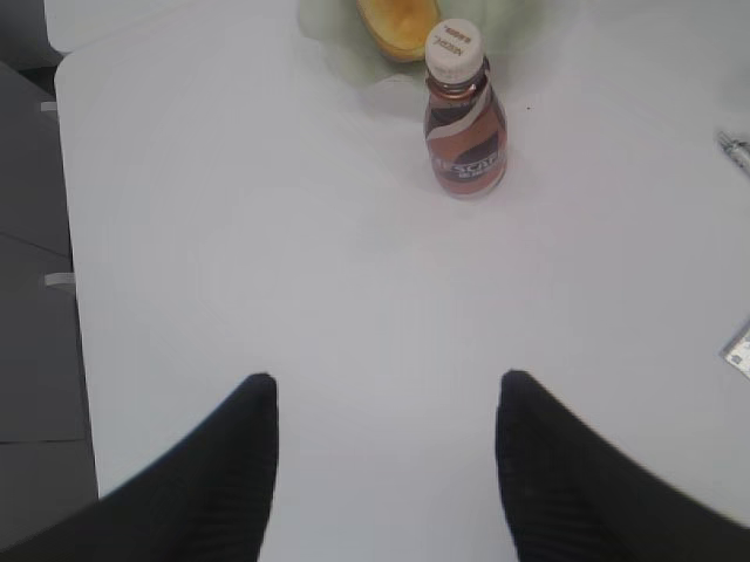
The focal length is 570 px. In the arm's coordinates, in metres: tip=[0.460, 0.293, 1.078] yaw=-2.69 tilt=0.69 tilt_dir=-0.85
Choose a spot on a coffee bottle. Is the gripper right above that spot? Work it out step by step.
Coffee bottle: at (464, 120)
Spot straight below the gripper: (472, 429)
Gap right in the picture ≈ 0.009 m
Gap up in the picture ≈ 0.183 m
Picture right, in the arm's axes = (cos(yaw), sin(yaw)) = (cos(-2.69), sin(-2.69)) = (-0.900, -0.436)
Picture up, in the arm's axes = (-sin(yaw), cos(yaw)) = (0.436, -0.900)
Move = gap right × picture right + gap up × picture up = 0.009 × (-0.900, -0.436) + 0.183 × (0.436, -0.900) = (0.072, -0.169) m
Target = tip + move = (0.460, 0.293) + (0.072, -0.169) = (0.532, 0.124) m
Length of the move = √(0.072² + (-0.169)²) = 0.184 m
Lined up (within 0.02 m)? 0.184 ≥ 0.02, so no
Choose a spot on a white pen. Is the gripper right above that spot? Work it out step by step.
White pen: at (730, 149)
Spot straight below the gripper: (472, 429)
Gap right in the picture ≈ 0.195 m
Gap up in the picture ≈ 0.200 m
Picture right, in the arm's axes = (cos(yaw), sin(yaw)) = (cos(-2.69), sin(-2.69)) = (-0.900, -0.436)
Picture up, in the arm's axes = (-sin(yaw), cos(yaw)) = (0.436, -0.900)
Move = gap right × picture right + gap up × picture up = 0.195 × (-0.900, -0.436) + 0.200 × (0.436, -0.900) = (-0.088, -0.265) m
Target = tip + move = (0.460, 0.293) + (-0.088, -0.265) = (0.372, 0.028) m
Length of the move = √((-0.088)² + (-0.265)²) = 0.279 m
Lined up (within 0.02 m)? 0.279 ≥ 0.02, so no
